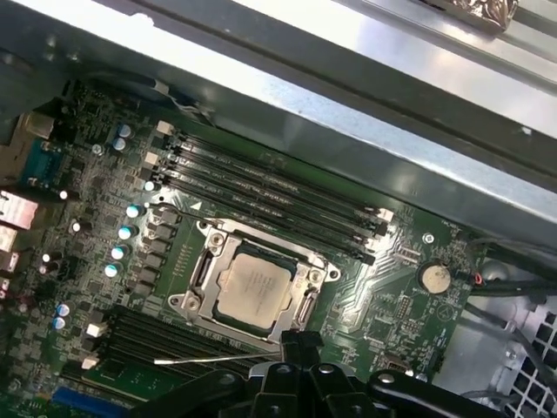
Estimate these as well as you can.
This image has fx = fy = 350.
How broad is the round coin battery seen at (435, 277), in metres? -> 0.024 m
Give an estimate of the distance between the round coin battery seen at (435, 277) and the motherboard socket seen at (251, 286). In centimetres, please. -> 12.6 cm
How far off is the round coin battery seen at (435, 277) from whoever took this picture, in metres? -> 0.236 m
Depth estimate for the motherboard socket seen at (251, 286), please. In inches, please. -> 9.0 in
